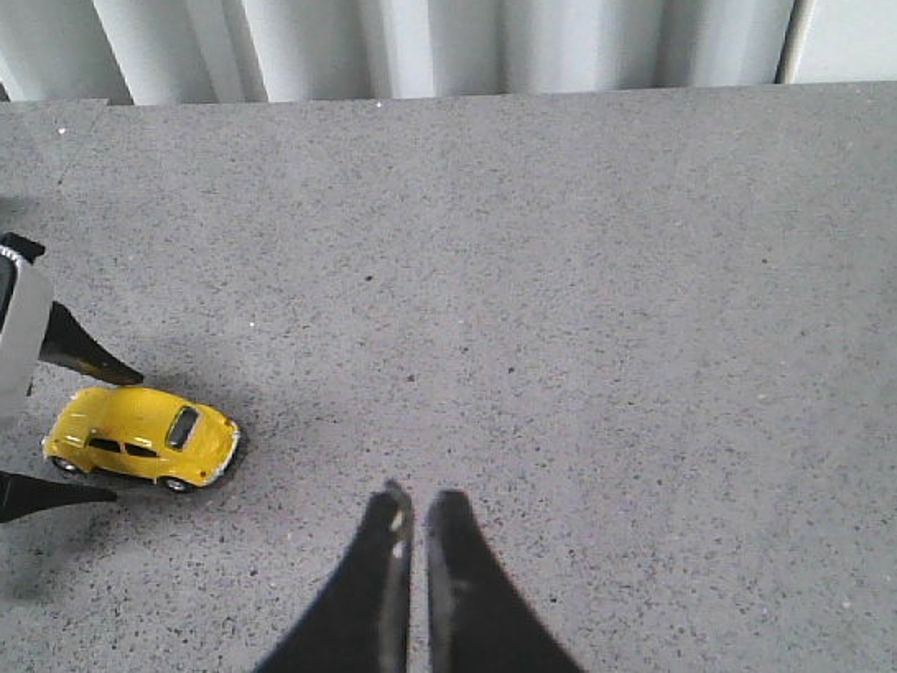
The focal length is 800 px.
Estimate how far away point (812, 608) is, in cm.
36.8
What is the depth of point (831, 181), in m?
0.550
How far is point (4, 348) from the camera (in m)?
0.326
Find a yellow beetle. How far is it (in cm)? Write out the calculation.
Location: (130, 430)
Edges: (57, 421), (233, 452)
Span in the image = √((233 − 57)² + (452 − 421)²) = 179 px
Real span ≈ 10.1 cm
Depth = focal length × real span ÷ span in the image = 800 × 10.1 ÷ 179 = 45.1 cm
